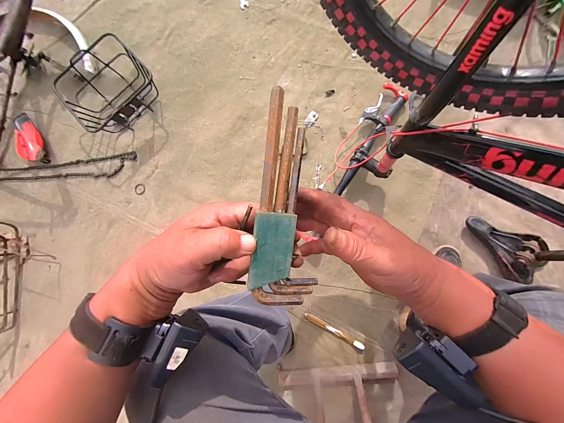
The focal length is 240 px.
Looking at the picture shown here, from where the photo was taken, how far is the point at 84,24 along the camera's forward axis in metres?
0.87

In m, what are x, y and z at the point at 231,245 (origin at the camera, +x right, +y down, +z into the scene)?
(-0.038, 0.026, 0.185)

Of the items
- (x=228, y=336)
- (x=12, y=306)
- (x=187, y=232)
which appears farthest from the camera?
(x=12, y=306)

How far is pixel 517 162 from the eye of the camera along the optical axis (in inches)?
15.99

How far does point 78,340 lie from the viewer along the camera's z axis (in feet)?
0.67

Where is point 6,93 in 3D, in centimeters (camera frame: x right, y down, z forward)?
(-91.4, -39.2, 80.8)

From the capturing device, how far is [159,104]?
2.717ft

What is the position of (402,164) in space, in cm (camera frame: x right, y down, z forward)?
(37.1, -14.5, 75.1)

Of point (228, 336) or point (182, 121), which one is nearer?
point (228, 336)

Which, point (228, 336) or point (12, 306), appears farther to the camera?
point (12, 306)

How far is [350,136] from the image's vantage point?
776mm

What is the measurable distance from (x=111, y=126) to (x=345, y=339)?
1.01 m

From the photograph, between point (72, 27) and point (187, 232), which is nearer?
point (187, 232)

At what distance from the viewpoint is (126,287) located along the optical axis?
21.2 cm

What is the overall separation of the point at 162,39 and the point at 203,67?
185 millimetres

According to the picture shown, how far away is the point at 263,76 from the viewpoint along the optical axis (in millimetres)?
828

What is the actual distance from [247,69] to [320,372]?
0.97 metres

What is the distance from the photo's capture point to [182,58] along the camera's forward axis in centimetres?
84.7

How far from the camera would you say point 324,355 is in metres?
0.70

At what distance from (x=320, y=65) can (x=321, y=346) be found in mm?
892

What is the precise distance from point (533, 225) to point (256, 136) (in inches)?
34.02

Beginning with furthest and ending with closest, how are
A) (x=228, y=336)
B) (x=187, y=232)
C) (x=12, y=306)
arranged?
(x=12, y=306) → (x=228, y=336) → (x=187, y=232)

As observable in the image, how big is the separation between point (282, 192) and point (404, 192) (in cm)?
66.4
